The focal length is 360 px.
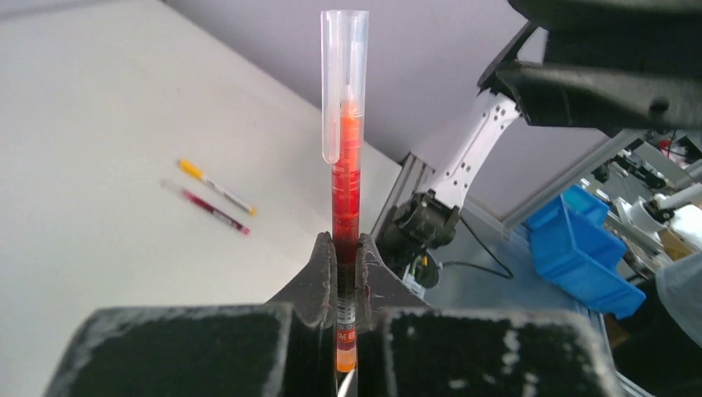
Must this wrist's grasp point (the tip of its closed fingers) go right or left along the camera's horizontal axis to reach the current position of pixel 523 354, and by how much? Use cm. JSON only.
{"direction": "right", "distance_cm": 1.7}

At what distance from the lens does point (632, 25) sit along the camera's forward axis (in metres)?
0.17

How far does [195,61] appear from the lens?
73.6 centimetres

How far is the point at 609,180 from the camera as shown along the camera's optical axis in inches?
47.49

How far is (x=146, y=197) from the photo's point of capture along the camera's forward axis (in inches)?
19.73

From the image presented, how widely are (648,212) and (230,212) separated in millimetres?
1332

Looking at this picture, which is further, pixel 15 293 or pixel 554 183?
pixel 554 183

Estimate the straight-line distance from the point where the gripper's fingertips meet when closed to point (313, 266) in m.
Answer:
0.04

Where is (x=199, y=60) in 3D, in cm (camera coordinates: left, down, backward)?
(32.3, -29.2, -74.2)

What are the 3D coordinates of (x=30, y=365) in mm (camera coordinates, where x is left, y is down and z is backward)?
(311, 159, -340)

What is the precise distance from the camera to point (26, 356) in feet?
1.13

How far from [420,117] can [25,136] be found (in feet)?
2.29

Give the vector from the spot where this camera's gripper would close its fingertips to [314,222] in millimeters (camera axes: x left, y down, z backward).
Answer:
(65, 22, -463)

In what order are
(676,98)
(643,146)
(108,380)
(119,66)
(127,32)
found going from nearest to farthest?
(108,380)
(676,98)
(119,66)
(127,32)
(643,146)

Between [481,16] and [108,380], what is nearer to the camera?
[108,380]

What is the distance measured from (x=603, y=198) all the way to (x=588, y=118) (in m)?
1.25

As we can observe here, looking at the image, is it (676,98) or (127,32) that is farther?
(127,32)

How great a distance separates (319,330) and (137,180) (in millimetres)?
561

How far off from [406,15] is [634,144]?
579 millimetres

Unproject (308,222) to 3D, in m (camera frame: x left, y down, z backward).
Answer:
(0.076, 0.039, -0.606)

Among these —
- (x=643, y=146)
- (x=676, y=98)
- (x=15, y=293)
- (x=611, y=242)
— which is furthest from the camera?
(x=611, y=242)

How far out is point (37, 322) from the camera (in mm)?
362

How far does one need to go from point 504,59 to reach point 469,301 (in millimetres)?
424

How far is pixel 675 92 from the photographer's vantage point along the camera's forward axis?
0.559 feet

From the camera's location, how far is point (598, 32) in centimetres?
18.8

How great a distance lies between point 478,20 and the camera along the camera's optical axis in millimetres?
668

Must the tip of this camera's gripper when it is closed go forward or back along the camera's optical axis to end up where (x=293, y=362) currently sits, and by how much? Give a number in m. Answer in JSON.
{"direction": "back", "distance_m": 0.111}
